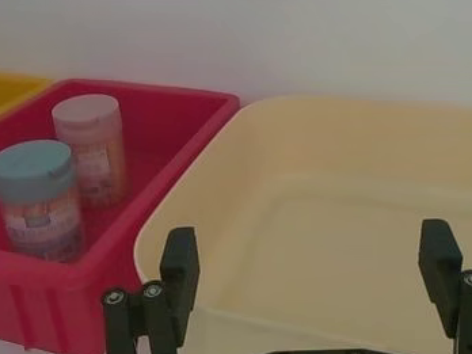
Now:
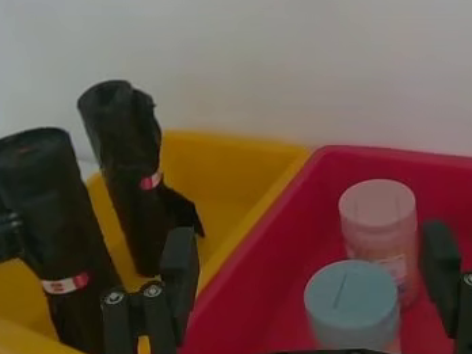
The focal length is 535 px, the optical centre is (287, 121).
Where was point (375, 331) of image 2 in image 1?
[42, 181]
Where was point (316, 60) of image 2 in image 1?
[59, 1]
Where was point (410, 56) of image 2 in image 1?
out of view
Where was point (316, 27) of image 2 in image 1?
out of view
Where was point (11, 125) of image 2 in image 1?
out of view
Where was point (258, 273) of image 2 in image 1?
out of view
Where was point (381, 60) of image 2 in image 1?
[111, 2]
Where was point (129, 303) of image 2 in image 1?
on the gripper
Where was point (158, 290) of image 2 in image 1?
on the gripper
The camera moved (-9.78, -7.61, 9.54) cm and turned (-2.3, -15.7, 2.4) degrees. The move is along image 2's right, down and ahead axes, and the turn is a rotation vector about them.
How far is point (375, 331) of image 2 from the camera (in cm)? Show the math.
In image 1: (42, 181)
Lens distortion: small
Corrected for the turn = (42, 181) rotated by (2.3, 15.7, -2.4) degrees = (206, 162)
Parallax in x = 206 − 375 = -169 px
Pixels from centre = 206 − 287 = -81 px
Depth = (focal length × move right − pixels from centre × move ahead) / parallax = (535 × (-9.78) − (-81) × 9.54) / (-169) = (-5232.3 − (-772.74)) / (-169) = -4459.56 / (-169) = 26.4 cm
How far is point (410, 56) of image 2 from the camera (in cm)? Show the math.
In image 1: out of view, so can't triangulate
Depth ≈ 38.3 cm
